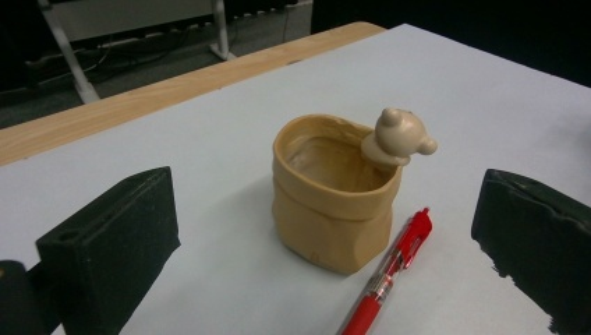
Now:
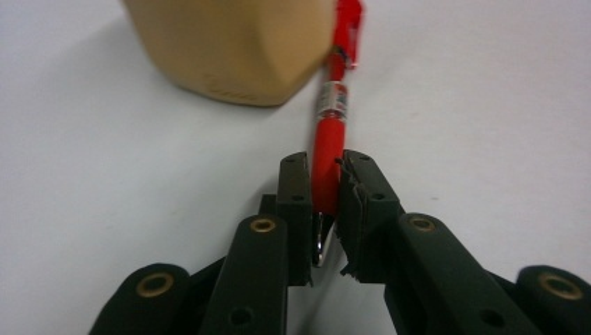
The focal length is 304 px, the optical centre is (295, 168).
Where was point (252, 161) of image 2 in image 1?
[330, 312]
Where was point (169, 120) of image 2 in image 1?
[279, 269]
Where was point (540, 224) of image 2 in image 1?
out of view
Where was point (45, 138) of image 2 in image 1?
[202, 265]
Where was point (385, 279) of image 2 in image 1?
out of view
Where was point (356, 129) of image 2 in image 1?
[399, 302]
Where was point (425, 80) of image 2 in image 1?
[448, 274]
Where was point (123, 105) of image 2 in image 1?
[250, 251]
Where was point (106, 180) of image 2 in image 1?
[238, 305]
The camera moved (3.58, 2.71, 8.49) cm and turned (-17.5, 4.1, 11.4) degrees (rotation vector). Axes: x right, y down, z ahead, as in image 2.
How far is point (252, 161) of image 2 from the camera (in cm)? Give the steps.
In image 1: (330, 312)
Lens distortion: small
Without the rotation = (330, 312) rotated by (17.5, -4.1, -11.4) degrees = (323, 203)
Disparity in x = 323 − 252 = 71 px
Pixels from centre = 323 − 295 = 28 px
Depth = (focal length × move right − pixels from centre × move ahead) / disparity = (304 × 3.58 − 28 × 8.49) / 71 = (1088.32 − 237.72) / 71 = 850.6 / 71 = 12.0 cm
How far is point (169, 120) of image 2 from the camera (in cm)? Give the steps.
In image 1: (279, 269)
Lens distortion: small
Without the rotation = (279, 269) rotated by (17.5, -4.1, -11.4) degrees = (269, 177)
Disparity in x = 269 − 169 = 100 px
Pixels from centre = 269 − 295 = -26 px
Depth = (focal length × move right − pixels from centre × move ahead) / disparity = (304 × 3.58 − (-26) × 8.49) / 100 = (1088.32 − (-220.74)) / 100 = 1309.06 / 100 = 13.1 cm
